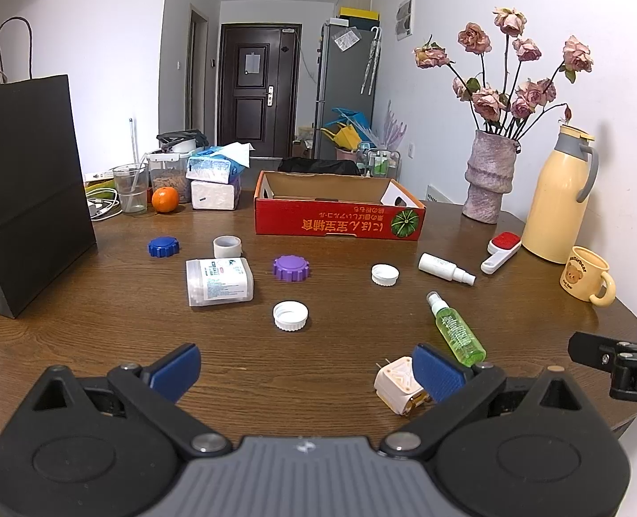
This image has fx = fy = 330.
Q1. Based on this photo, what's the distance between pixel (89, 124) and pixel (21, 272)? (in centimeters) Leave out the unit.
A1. 300.3

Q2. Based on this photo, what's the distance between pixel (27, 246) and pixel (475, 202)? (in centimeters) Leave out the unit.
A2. 98.5

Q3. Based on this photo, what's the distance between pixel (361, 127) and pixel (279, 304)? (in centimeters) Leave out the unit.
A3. 255.7

